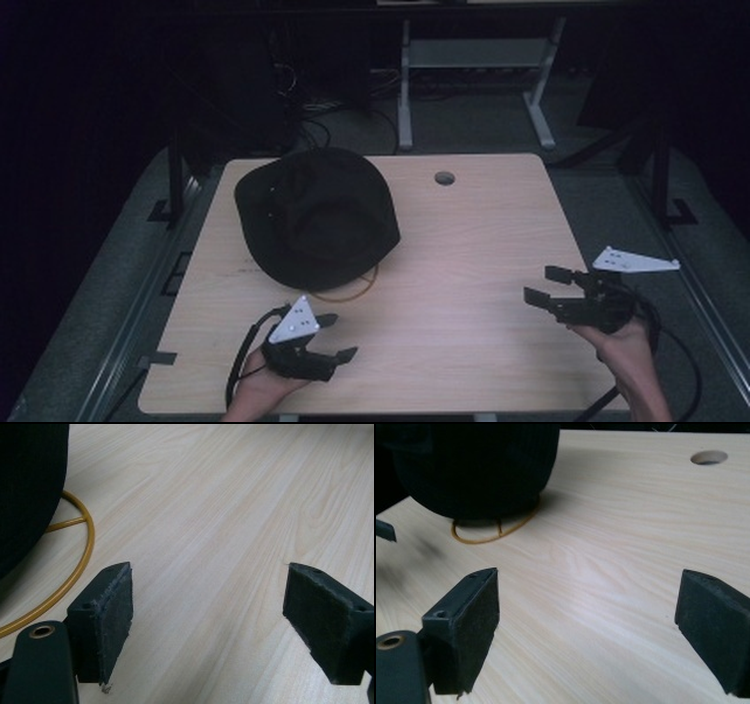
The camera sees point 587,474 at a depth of 44.1 cm.
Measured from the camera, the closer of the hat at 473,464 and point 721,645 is point 721,645.
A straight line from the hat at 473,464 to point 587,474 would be 20.8 cm long.
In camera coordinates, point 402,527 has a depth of 49.3 cm.
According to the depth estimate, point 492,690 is 21.3 cm from the camera.
